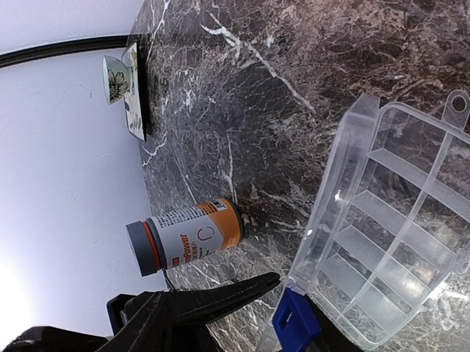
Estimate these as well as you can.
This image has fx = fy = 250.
Against the blue latch, is the grey cap at column 141, row 246 positioned right or left in this shot?
left
Look at the grey cap at column 141, row 246. Is the blue latch closer to the camera than that, or farther?
closer
